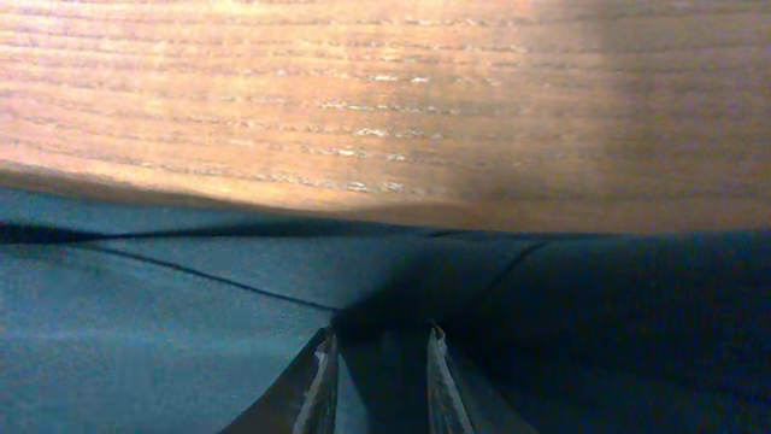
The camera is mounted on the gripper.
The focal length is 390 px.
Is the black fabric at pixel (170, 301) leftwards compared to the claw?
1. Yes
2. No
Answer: 1. Yes
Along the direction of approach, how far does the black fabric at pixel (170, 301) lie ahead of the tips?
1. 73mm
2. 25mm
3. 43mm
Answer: 2. 25mm
